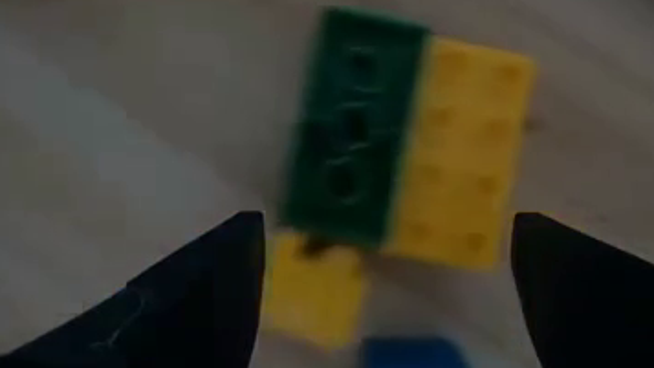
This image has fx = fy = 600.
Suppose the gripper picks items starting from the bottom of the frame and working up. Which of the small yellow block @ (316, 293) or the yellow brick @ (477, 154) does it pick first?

the small yellow block

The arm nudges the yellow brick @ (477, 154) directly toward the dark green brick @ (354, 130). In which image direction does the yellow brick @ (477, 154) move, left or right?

left

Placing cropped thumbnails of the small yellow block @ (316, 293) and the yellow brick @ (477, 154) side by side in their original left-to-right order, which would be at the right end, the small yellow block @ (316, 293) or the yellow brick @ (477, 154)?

the yellow brick

